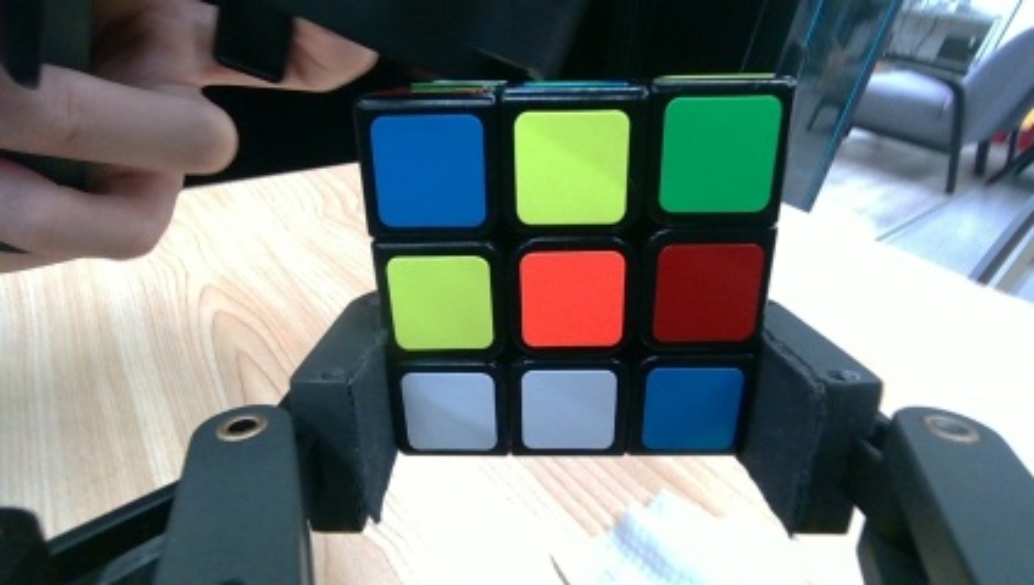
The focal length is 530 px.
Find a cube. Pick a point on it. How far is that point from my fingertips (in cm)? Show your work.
Where the fingertips would meet: at (557, 323), depth ~ 11.2 cm
Cube: at (574, 279), depth ~ 7.9 cm
Ahead = object depth - fingertip depth = 7.9 - 11.2 = -3.3 cm
Right of the fingertips ~ 0.0 cm
Down from the fingertips ~ -0.8 cm
Total distance = sqrt(ahead**2 + right**2 + down**2) = sqrt((-3.3)**2 + 0.0**2 + (-0.8)**2) = 3.4 cm
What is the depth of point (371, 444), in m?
0.076
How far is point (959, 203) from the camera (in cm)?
250.8
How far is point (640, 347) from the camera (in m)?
0.083
